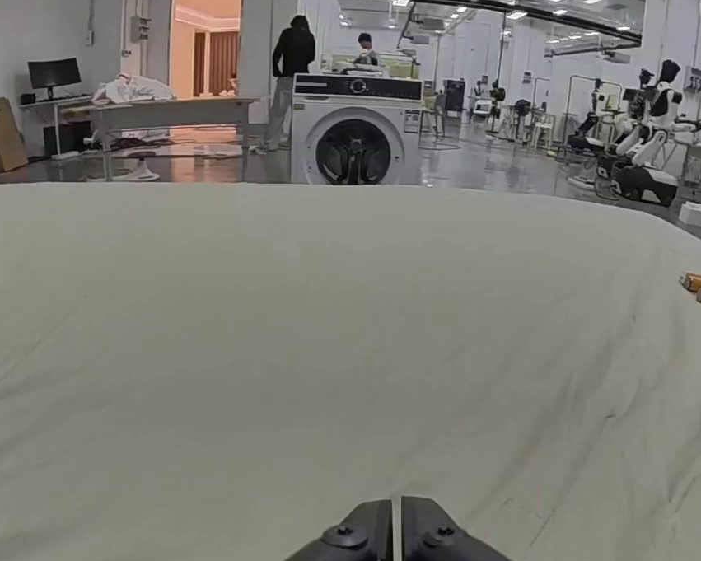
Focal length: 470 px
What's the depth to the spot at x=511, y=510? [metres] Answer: 0.24 m
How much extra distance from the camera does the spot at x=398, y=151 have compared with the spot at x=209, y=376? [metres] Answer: 1.77 m
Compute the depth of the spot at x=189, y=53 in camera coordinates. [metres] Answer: 6.77 m
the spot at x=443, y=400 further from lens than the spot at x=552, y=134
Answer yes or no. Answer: no
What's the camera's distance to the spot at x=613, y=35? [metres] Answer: 6.62 m
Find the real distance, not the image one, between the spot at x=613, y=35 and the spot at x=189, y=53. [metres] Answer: 7.17 m
